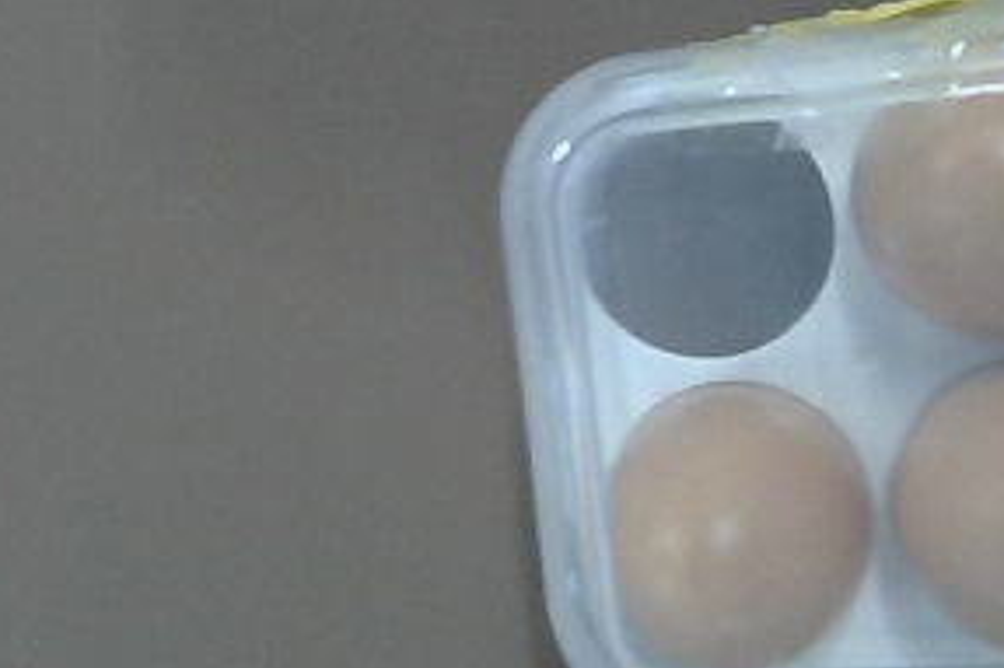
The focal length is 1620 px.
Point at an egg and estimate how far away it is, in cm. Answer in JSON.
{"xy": [743, 505], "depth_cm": 24.1}
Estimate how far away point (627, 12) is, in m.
0.297
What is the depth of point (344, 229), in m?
0.313
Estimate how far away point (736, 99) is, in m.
0.256
